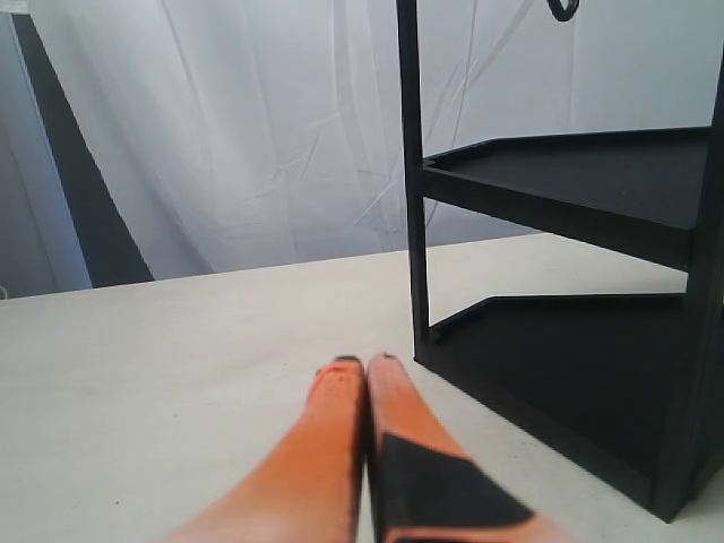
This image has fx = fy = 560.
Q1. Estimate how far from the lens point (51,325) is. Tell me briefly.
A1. The camera is 626 mm from point (51,325).

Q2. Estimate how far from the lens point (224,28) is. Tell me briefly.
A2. The camera is 722 mm from point (224,28).

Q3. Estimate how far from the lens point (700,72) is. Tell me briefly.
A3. The camera is 773 mm from point (700,72).

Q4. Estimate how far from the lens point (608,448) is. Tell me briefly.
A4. The camera is 366 mm from point (608,448).

